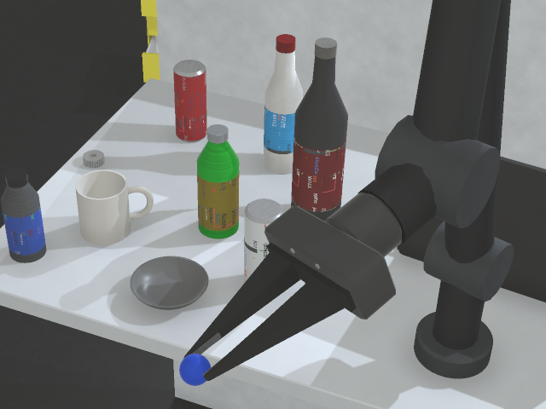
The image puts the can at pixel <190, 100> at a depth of 5.5 feet.
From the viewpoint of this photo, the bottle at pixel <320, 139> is 4.7 feet away.
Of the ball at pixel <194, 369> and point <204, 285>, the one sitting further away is point <204, 285>.
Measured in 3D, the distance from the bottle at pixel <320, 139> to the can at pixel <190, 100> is 1.1 feet.
